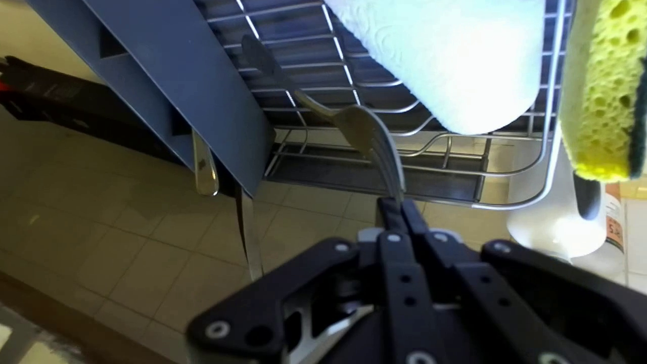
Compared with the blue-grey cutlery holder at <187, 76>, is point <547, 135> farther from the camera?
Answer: no
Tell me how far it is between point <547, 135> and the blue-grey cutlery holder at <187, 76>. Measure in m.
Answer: approximately 0.310m
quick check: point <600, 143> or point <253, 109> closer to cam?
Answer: point <600, 143>
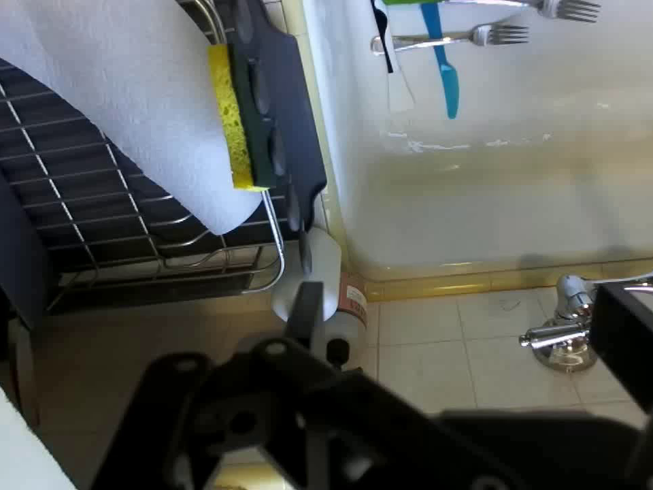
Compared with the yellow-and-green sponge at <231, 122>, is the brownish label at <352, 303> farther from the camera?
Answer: yes
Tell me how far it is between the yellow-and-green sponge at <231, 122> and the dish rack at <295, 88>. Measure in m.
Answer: approximately 0.162m
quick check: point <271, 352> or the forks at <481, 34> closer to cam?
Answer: point <271, 352>
